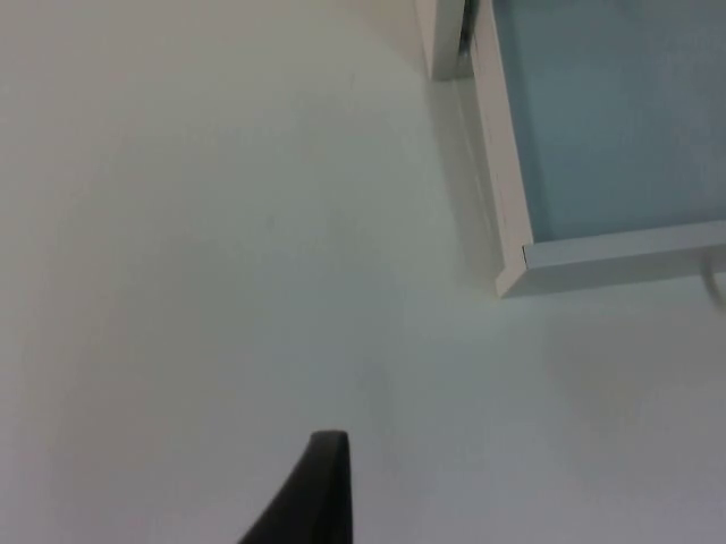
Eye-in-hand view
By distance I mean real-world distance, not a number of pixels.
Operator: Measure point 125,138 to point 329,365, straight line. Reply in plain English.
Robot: Around 18.9 centimeters, point to point.
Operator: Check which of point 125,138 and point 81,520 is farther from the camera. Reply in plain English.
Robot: point 125,138
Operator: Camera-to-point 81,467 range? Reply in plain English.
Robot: Estimated at 35.9 centimeters.
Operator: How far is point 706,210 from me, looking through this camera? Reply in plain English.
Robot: Close to 39.4 centimeters.
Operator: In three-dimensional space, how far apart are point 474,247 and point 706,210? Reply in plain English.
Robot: Just about 13.1 centimeters.
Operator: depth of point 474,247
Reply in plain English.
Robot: It's 39.3 centimeters away.
